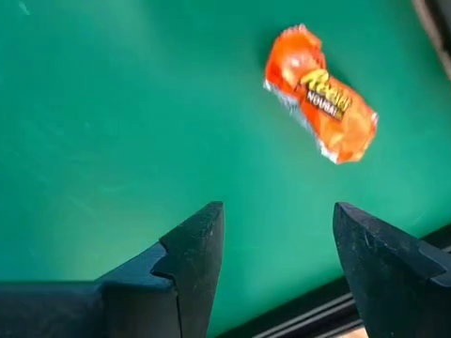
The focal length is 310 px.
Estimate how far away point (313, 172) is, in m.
0.20
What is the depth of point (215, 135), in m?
0.18
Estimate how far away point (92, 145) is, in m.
0.18
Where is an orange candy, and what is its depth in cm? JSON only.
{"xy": [333, 112], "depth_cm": 15.0}
